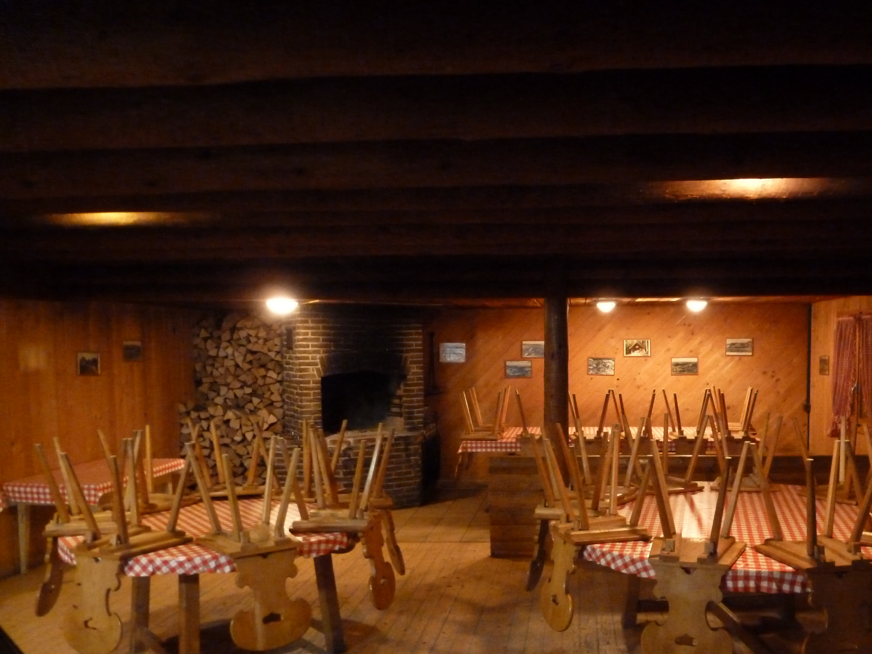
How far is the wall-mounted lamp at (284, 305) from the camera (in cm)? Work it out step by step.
Edges: (265, 305), (298, 305)
Real size ~ 28.5 cm
Size in pixels = 298 - 265 = 33 px
Focal length ~ 740 px
Distance = focal length * real size / size in pixels = 740 * 28.5 / 33 = 639.1 cm
